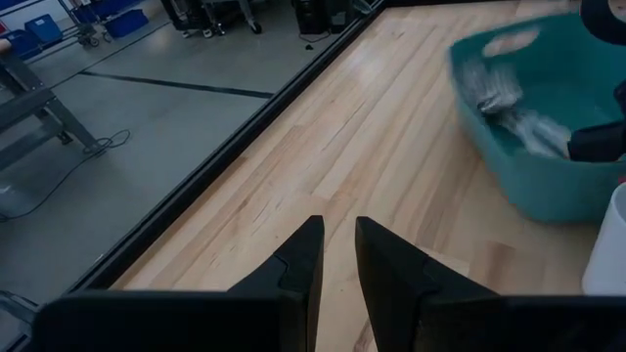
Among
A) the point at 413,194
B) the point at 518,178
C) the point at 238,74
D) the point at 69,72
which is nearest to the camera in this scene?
the point at 518,178

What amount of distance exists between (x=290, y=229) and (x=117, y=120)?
292.4 centimetres

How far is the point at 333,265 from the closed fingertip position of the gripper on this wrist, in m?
0.170

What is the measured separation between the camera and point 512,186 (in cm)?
24.6

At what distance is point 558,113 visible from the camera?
0.324 metres

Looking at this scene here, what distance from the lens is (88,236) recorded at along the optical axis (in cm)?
168.6

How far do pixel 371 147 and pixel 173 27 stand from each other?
5.068 m

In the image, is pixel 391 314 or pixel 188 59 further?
pixel 188 59

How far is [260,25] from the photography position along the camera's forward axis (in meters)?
3.589

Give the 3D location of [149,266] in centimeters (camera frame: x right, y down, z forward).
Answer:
(-16.8, 8.9, 31.9)

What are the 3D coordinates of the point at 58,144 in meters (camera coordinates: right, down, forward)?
(-2.137, -0.289, 2.607)

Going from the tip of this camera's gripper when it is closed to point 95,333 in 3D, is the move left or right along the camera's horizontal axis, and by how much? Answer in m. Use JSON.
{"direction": "left", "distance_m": 0.034}

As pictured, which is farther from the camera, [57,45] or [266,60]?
[57,45]

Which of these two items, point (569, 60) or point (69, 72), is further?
point (69, 72)

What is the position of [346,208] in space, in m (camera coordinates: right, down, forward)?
(0.031, 0.029, 0.311)

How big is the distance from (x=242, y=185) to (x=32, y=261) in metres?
1.936

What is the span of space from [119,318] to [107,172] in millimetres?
2484

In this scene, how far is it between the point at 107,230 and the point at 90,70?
128.15 inches

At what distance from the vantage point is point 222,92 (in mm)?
2576

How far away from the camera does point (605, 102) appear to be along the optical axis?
31.2cm

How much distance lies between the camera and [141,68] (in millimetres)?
3520

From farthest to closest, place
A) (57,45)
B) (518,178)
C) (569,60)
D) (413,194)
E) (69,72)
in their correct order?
(57,45) > (69,72) > (569,60) > (413,194) > (518,178)

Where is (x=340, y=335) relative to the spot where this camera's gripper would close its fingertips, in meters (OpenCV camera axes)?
(0.009, 0.095, 0.119)

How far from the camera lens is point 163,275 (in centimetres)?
30.6

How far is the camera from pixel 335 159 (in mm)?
366

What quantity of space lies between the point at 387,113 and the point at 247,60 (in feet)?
9.351

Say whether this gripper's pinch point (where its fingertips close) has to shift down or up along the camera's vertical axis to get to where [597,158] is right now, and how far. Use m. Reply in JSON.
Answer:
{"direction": "up", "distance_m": 0.031}
